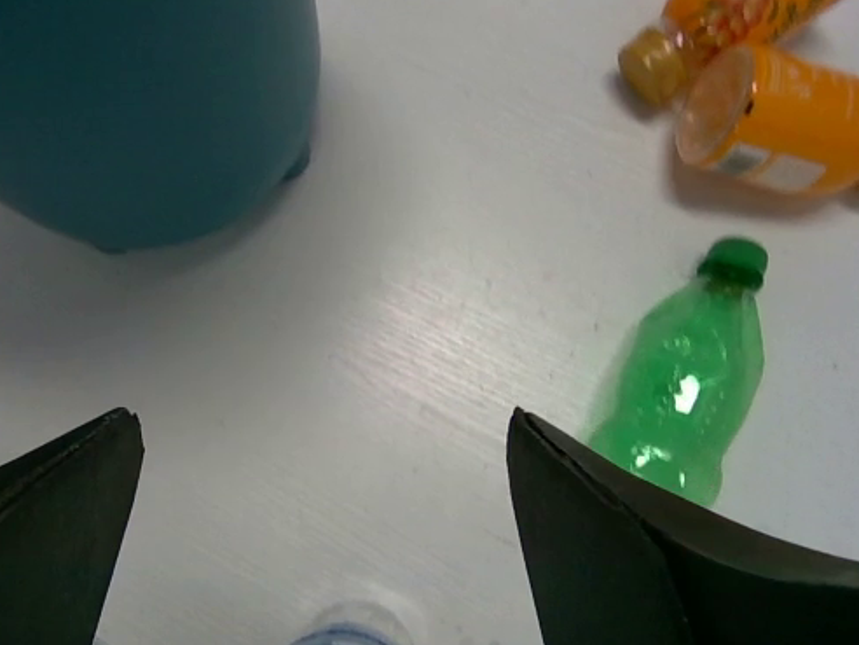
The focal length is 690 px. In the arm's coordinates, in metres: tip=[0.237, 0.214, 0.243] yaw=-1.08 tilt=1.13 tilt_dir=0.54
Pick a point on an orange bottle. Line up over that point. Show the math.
Orange bottle: pixel (783, 123)
Going straight down, the gripper lands at: (383, 481)
Error right in the picture ≈ 0.196 m
Error up in the picture ≈ 0.165 m
Picture right, in the arm's axes = (cos(yaw), sin(yaw)) = (cos(-1.08), sin(-1.08)) = (0.471, -0.882)
Picture up, in the arm's axes = (-sin(yaw), cos(yaw)) = (0.882, 0.471)
Move = error right × picture right + error up × picture up = 0.196 × (0.471, -0.882) + 0.165 × (0.882, 0.471) = (0.238, -0.095) m
New position = tip + move = (0.237, 0.214) + (0.238, -0.095) = (0.475, 0.119) m
Length of the move = √(0.238² + (-0.095)²) = 0.256 m
Lined up before the move (within 0.02 m)? 0.256 ≥ 0.02, so no
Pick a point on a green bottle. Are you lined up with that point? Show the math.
Green bottle: pixel (690, 376)
Going straight down, the gripper lands at: (383, 481)
Error right in the picture ≈ 0.149 m
Error up in the picture ≈ 0.047 m
Picture right, in the arm's axes = (cos(yaw), sin(yaw)) = (cos(-1.08), sin(-1.08)) = (0.471, -0.882)
Picture up, in the arm's axes = (-sin(yaw), cos(yaw)) = (0.882, 0.471)
Move = error right × picture right + error up × picture up = 0.149 × (0.471, -0.882) + 0.047 × (0.882, 0.471) = (0.112, -0.109) m
New position = tip + move = (0.237, 0.214) + (0.112, -0.109) = (0.349, 0.105) m
Length of the move = √(0.112² + (-0.109)²) = 0.156 m
Lined up (within 0.02 m)? 0.156 ≥ 0.02, so no
